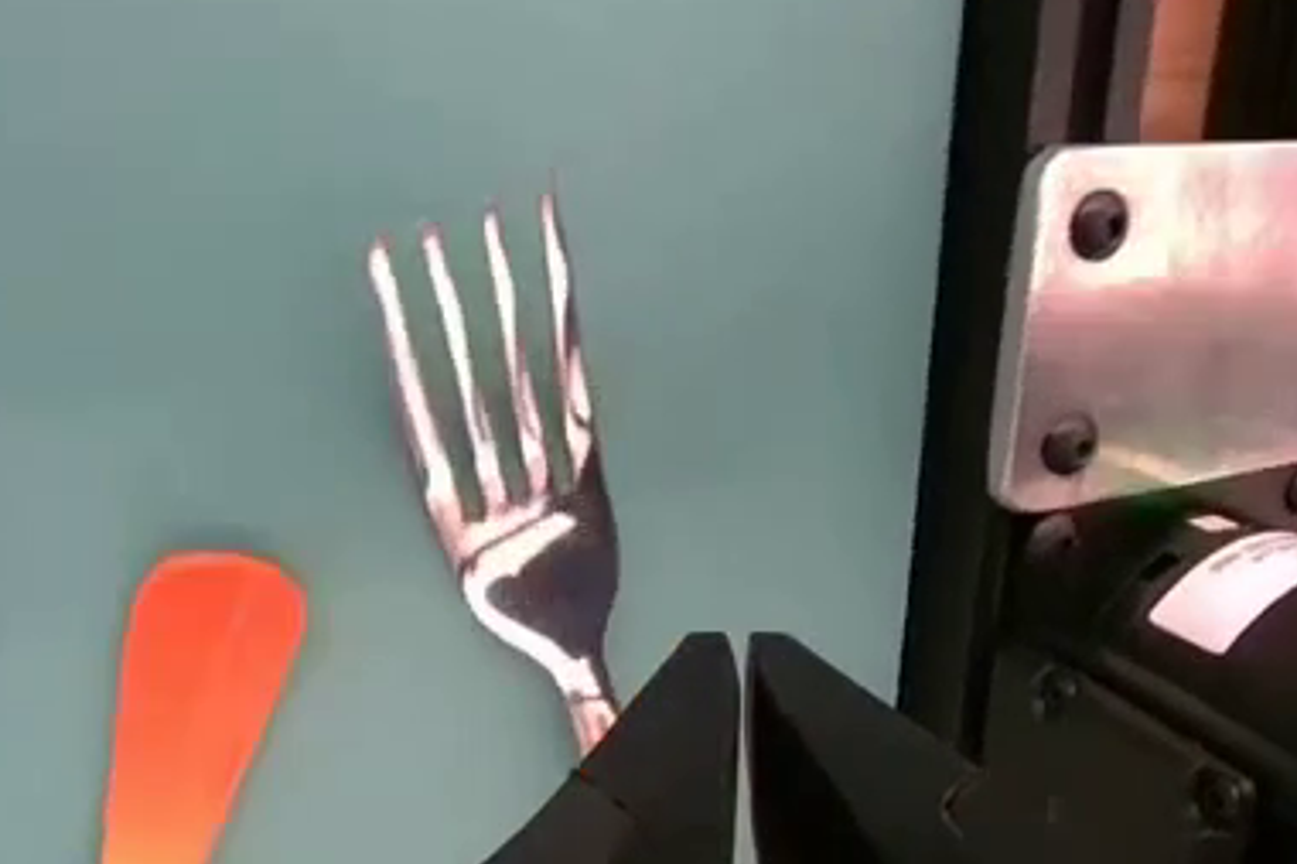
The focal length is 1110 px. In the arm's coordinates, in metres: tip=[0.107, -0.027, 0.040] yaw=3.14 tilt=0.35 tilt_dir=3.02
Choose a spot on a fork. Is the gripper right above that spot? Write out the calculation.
Fork: at (551, 568)
Going straight down, the gripper lands at: (605, 495)
Error right in the picture ≈ -0.008 m
Error up in the picture ≈ -0.010 m
Picture right, in the arm's axes = (cos(yaw), sin(yaw)) = (cos(3.14), sin(3.14)) = (-1.000, 0.002)
Picture up, in the arm's axes = (-sin(yaw), cos(yaw)) = (-0.002, -1.000)
Move = error right × picture right + error up × picture up = -0.008 × (-1.000, 0.002) + (-0.010) × (-0.002, -1.000) = (0.008, 0.010) m
Goal = tip + move = (0.107, -0.027) + (0.008, 0.010) = (0.115, -0.017) m
Distance to move = √(0.008² + 0.010²) = 0.013 m
Lined up (within 0.02 m)? 0.013 < 0.02, so yes
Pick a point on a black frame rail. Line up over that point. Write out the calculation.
Black frame rail: at (1052, 100)
Going straight down, the gripper lands at: (605, 495)
Error right in the picture ≈ 0.061 m
Error up in the picture ≈ 0.051 m
Picture right, in the arm's axes = (cos(yaw), sin(yaw)) = (cos(3.14), sin(3.14)) = (-1.000, 0.002)
Picture up, in the arm's axes = (-sin(yaw), cos(yaw)) = (-0.002, -1.000)
Move = error right × picture right + error up × picture up = 0.061 × (-1.000, 0.002) + 0.051 × (-0.002, -1.000) = (-0.061, -0.051) m
Goal = tip + move = (0.107, -0.027) + (-0.061, -0.051) = (0.046, -0.078) m
Distance to move = √((-0.061)² + (-0.051)²) = 0.080 m
Lined up already (within 0.02 m)? 0.080 ≥ 0.02, so no
